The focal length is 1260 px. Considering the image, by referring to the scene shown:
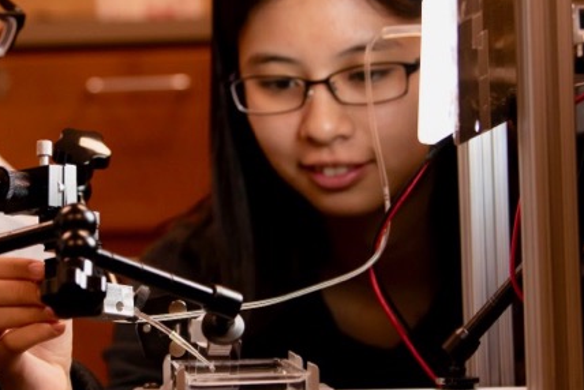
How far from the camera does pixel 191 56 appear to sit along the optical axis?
237cm

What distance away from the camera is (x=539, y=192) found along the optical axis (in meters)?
0.97

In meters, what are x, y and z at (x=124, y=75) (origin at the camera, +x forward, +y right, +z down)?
(2.37, -0.31, -0.23)

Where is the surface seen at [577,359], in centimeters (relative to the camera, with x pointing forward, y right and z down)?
(96, 21, 12)

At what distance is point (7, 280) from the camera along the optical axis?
104 centimetres

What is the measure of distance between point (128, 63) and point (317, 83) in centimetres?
104

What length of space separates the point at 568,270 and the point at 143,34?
1512mm

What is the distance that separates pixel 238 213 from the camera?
1.50 metres

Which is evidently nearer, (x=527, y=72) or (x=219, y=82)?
(x=527, y=72)

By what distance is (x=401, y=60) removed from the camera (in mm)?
1298

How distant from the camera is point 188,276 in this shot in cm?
144

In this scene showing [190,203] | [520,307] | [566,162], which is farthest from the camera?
[190,203]

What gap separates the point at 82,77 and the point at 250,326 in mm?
1217

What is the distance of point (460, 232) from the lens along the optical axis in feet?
4.19

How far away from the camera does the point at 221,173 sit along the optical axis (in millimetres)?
1524

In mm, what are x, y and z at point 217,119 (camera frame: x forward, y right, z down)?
(1531, -90, -92)

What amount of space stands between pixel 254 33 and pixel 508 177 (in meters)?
0.38

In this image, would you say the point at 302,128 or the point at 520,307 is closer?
the point at 520,307

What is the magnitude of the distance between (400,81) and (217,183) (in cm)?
31

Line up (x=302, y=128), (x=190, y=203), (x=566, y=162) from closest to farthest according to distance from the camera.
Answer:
(x=566, y=162) < (x=302, y=128) < (x=190, y=203)

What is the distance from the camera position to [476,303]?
1.24 metres

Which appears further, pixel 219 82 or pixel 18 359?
pixel 219 82

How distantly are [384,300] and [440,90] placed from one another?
0.81 feet
